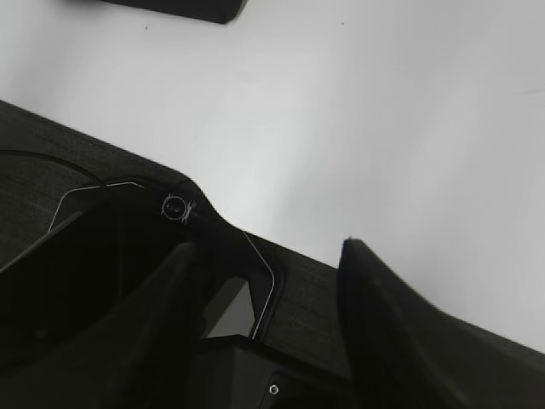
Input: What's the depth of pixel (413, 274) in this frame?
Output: Pixel (413, 274) sits about 310 mm away.
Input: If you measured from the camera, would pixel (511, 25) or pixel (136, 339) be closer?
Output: Pretty sure it's pixel (136, 339).
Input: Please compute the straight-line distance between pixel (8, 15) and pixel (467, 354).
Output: My estimate is 397 mm.
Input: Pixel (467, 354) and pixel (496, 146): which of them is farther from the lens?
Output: Pixel (496, 146) is further.
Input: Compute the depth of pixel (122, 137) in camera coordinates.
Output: About 329 mm from the camera.
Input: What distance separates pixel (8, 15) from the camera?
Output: Roughly 335 mm.
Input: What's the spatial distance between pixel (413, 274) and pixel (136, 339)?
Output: About 271 mm apart.
